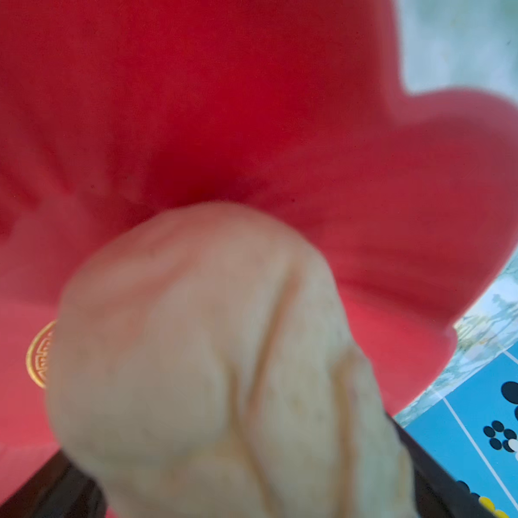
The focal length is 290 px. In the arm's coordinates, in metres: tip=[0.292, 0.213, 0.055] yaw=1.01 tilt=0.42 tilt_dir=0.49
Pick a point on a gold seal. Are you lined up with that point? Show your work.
Gold seal: pixel (38, 351)
Spot straight below the gripper: (198, 319)
Error right in the image ≈ -0.059 m
Error up in the image ≈ 0.008 m (measured in the arm's xy plane; from this camera angle, the point appears below the landing spot)
Image right, in the arm's axes = (cos(yaw), sin(yaw)) = (cos(1.01), sin(1.01)) = (0.532, 0.847)
Image up, in the arm's axes = (-sin(yaw), cos(yaw)) = (-0.847, 0.532)
Move = error right * image right + error up * image up = -0.059 * (0.532, 0.847) + 0.008 * (-0.847, 0.532) = (-0.038, -0.046) m
New position = tip + move = (0.292, 0.213) + (-0.038, -0.046) = (0.254, 0.167) m
Length of the move = sqrt((-0.038)^2 + (-0.046)^2) = 0.060 m
Lined up (within 0.02 m)? 0.060 >= 0.02, so no
